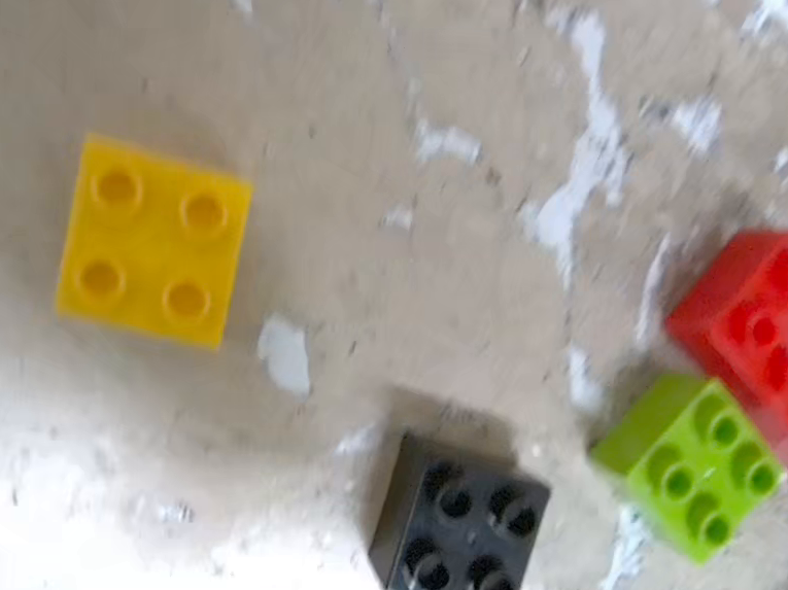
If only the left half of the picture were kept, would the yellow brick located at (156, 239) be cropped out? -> no
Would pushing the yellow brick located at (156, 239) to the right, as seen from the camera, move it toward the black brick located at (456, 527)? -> yes
